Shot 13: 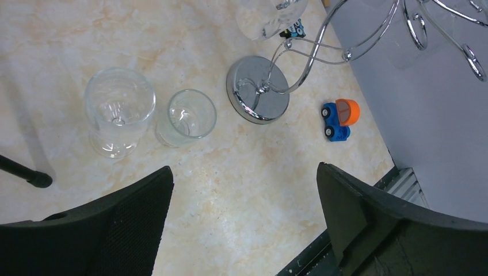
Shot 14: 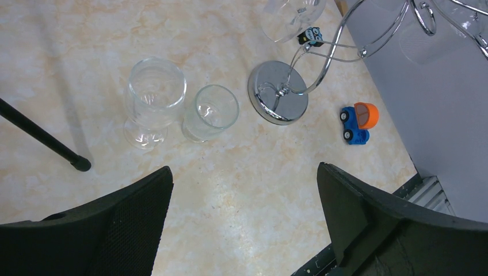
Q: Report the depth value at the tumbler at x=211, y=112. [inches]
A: 15.0 inches.
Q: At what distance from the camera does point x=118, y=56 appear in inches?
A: 16.8 inches.
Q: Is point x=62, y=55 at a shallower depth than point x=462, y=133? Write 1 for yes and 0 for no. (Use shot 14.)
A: 1
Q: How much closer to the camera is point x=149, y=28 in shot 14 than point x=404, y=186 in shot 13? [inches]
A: 10.2 inches.
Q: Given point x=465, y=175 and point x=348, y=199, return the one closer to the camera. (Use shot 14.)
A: Point x=348, y=199.
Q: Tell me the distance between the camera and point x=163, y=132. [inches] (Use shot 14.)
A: 16.8 inches.
